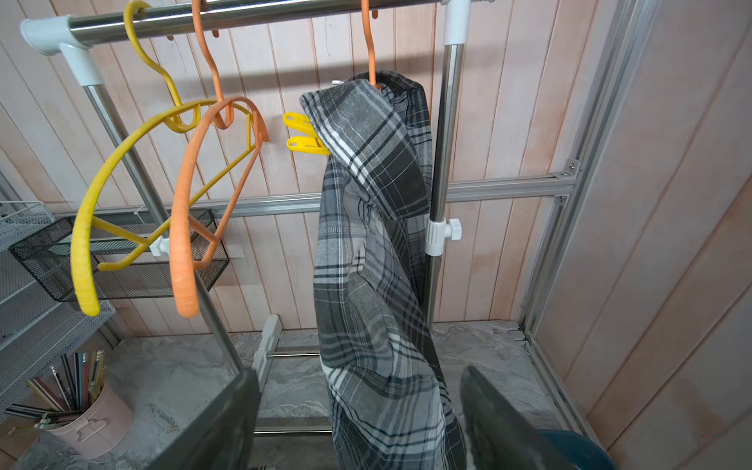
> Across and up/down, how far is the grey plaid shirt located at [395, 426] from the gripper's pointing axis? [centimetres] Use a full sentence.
The in-plane displacement from the gripper axis to the grey plaid shirt located at [395, 426] amounts to 2.6 centimetres right and 12.9 centimetres down.
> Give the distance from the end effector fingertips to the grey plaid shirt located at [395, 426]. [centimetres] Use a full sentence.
The Euclidean distance from the gripper fingertips to the grey plaid shirt located at [395, 426] is 14.3 centimetres.
